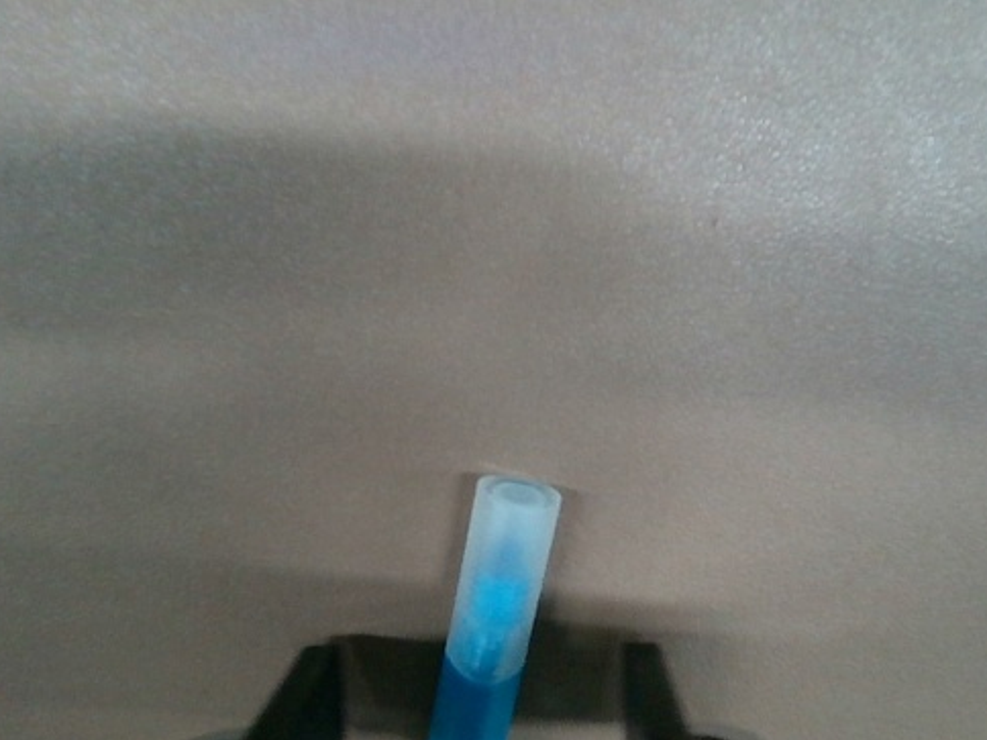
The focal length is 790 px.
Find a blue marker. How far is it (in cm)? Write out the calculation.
Location: (512, 522)
Opposite edges: (441, 674), (517, 689)
Apparent size = sqrt((517 - 441)**2 + (689 - 674)**2) = 77 px
Actual size ~ 1.4 cm
Depth = focal length * actual size / apparent size = 790 * 1.4 / 77 = 14.4 cm
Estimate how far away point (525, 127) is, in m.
0.13
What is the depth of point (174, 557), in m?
0.15
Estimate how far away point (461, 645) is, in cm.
14.4
